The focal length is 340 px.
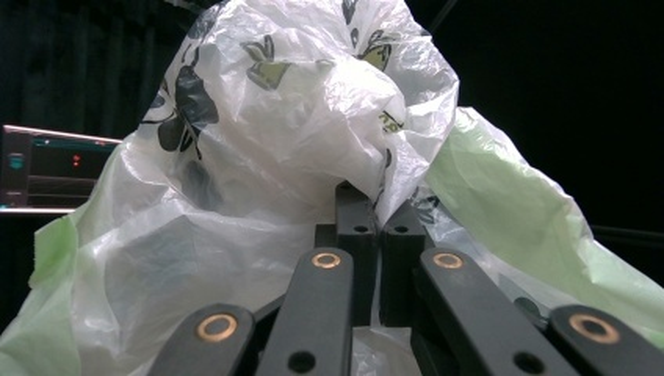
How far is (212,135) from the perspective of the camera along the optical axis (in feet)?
0.375

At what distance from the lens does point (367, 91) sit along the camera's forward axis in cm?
10.1

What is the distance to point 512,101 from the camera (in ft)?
3.738

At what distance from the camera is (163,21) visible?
182.9cm

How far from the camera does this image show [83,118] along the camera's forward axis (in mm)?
1614

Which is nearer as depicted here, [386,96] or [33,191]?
[386,96]

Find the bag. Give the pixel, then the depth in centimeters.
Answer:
[381,212], 9.3 centimeters

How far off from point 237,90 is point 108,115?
192.8cm

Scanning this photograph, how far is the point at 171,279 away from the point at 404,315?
72mm

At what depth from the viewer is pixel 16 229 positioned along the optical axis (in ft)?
5.032

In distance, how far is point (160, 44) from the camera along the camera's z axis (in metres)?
1.819

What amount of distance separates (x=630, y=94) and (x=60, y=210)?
2.004 metres

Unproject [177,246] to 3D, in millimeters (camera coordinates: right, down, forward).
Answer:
(-49, 18, 108)

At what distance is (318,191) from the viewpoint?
0.371ft

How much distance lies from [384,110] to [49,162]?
5.676 feet

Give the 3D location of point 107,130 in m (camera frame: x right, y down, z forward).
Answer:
(-1.117, -0.288, 1.673)

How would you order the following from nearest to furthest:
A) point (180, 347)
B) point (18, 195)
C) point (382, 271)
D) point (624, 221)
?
point (180, 347)
point (382, 271)
point (624, 221)
point (18, 195)

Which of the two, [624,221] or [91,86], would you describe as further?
[91,86]
